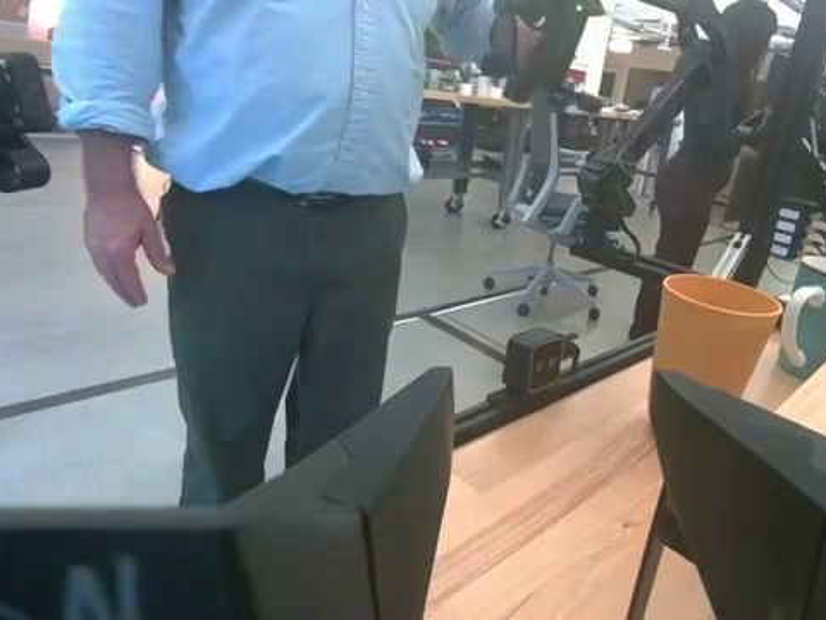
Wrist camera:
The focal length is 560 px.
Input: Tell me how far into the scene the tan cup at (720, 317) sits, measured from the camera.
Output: 383 millimetres
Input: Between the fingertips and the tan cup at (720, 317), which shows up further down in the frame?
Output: The fingertips
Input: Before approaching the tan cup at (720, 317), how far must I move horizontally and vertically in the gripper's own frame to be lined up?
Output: Right 143 millimetres and down 84 millimetres
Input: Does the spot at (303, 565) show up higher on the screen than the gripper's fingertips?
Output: No
